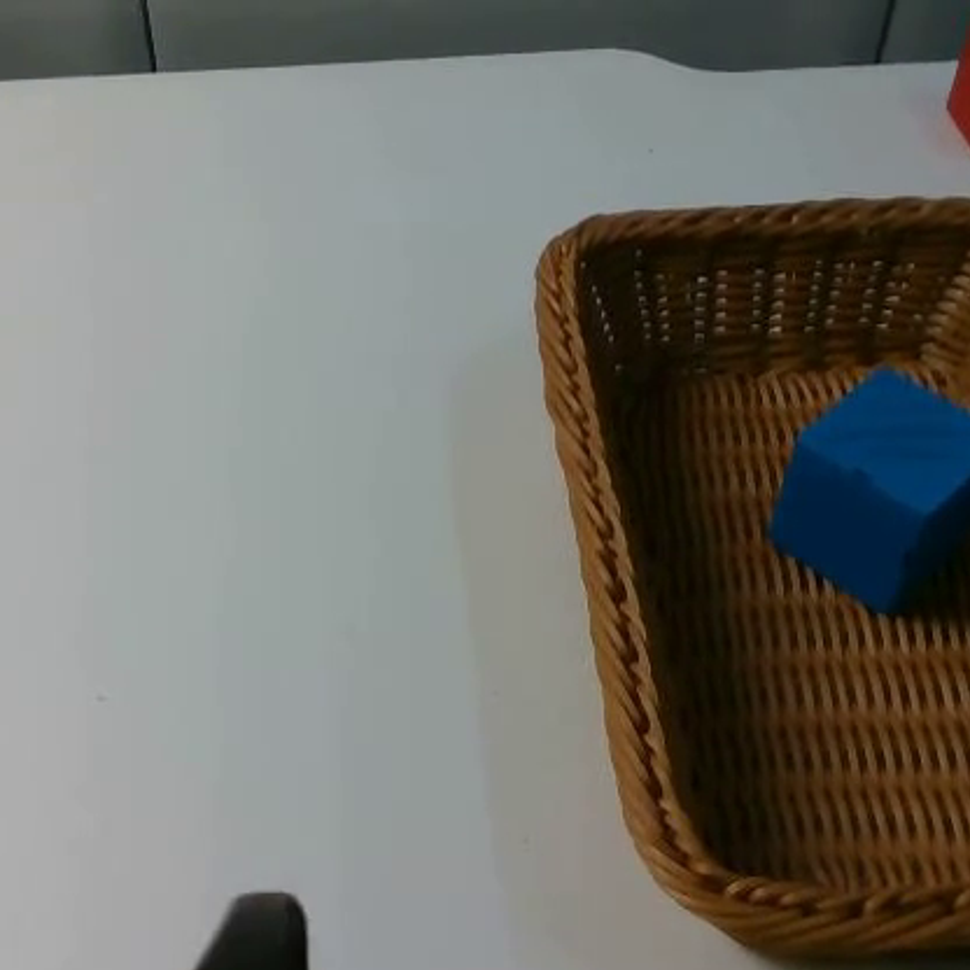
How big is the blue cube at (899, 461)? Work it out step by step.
Actual size ≈ 6.9 cm
Edges: (825, 575), (941, 398)
Apparent size = √((941 - 825)² + (575 - 398)²) = 212 px
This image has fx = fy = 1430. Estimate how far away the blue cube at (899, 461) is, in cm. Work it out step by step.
Depth = focal length × actual size / apparent size = 1430 × 6.9 / 212 = 46.5 cm
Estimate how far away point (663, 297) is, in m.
0.560
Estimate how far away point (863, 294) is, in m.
0.561
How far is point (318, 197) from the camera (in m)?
0.680
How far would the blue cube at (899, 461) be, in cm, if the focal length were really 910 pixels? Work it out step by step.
Depth = focal length × actual size / apparent size = 910 × 6.9 / 212 = 29.6 cm
